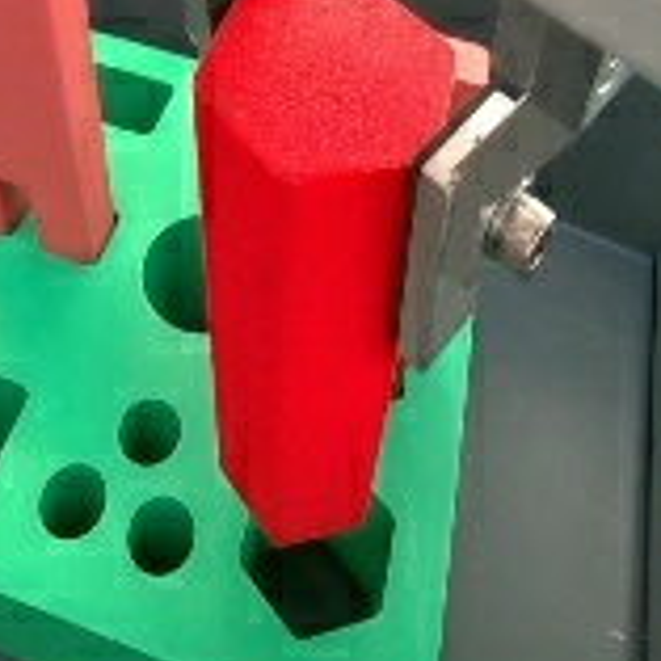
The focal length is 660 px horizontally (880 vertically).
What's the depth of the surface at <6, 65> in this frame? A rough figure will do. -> 9 in
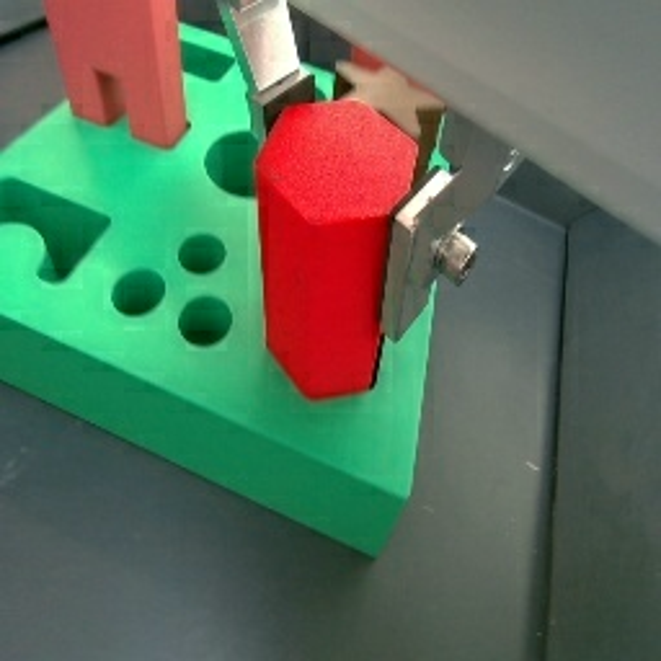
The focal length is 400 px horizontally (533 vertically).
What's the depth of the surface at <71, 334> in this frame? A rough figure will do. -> 6 in
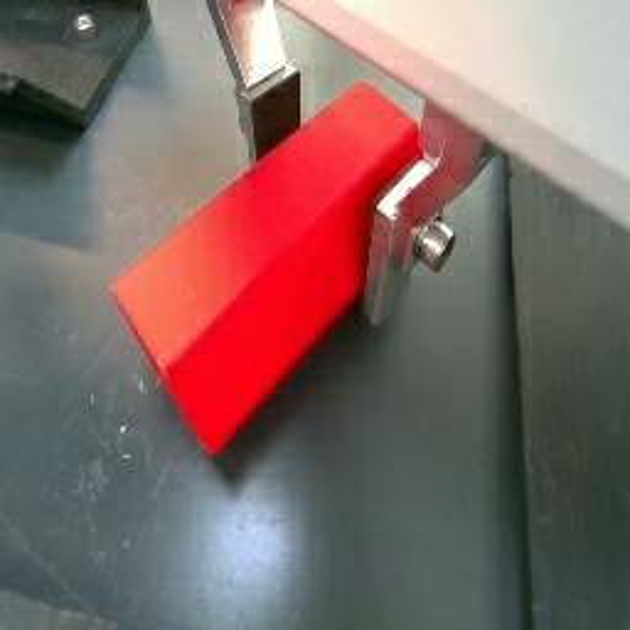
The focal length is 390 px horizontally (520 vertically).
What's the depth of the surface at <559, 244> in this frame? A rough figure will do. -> 5 in
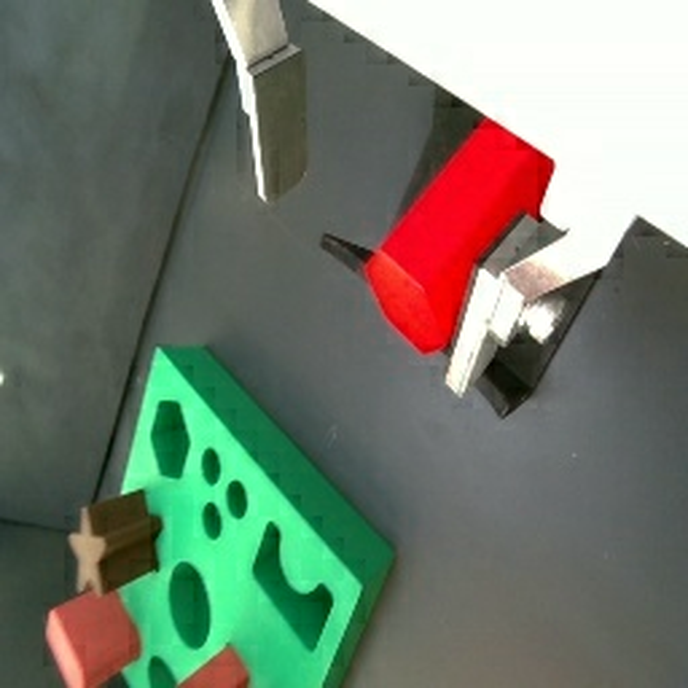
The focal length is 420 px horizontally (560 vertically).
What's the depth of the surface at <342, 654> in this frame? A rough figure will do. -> 11 in
